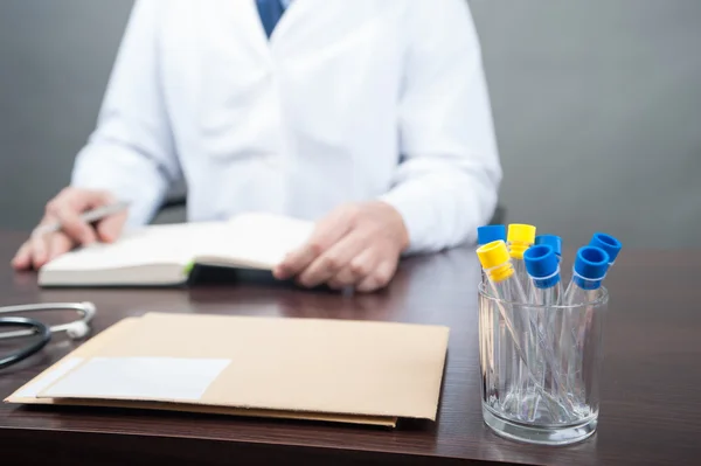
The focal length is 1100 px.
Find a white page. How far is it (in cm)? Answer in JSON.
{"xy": [140, 378], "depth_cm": 75.6}
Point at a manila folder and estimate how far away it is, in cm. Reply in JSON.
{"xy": [264, 369], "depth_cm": 77.2}
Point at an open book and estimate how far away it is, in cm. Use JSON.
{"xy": [179, 252], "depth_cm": 111.8}
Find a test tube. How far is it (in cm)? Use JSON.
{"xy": [516, 322], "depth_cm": 67.3}
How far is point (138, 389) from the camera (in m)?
0.73
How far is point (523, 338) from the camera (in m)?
0.67
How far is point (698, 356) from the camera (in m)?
0.80
